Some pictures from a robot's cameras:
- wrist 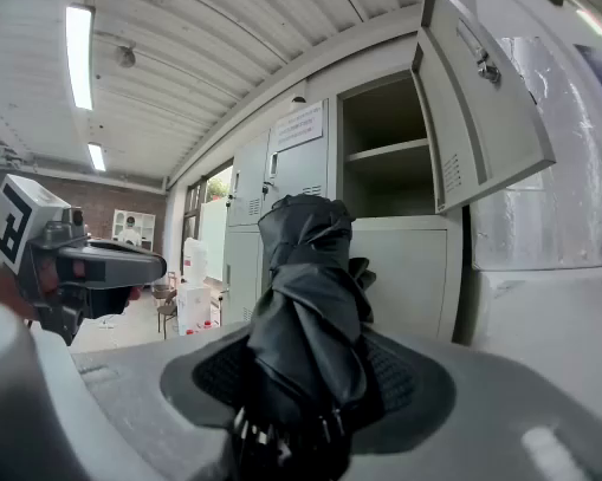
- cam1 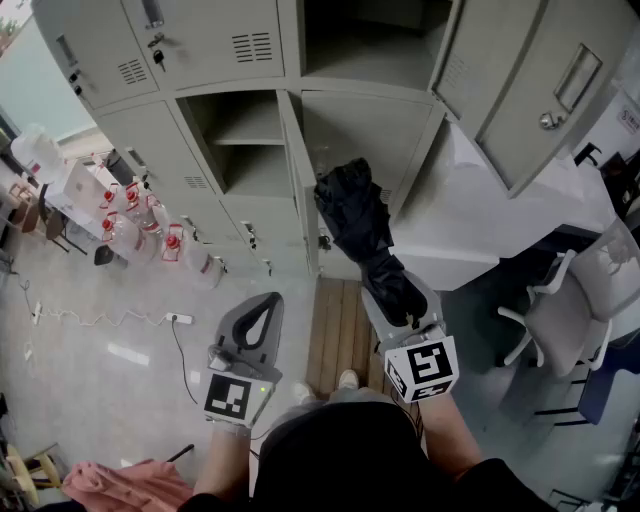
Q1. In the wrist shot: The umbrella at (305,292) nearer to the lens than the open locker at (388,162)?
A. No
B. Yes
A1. B. Yes

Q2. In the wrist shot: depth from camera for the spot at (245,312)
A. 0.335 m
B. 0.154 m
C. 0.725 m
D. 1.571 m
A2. C. 0.725 m

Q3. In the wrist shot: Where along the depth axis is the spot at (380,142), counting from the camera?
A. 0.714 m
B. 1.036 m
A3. A. 0.714 m

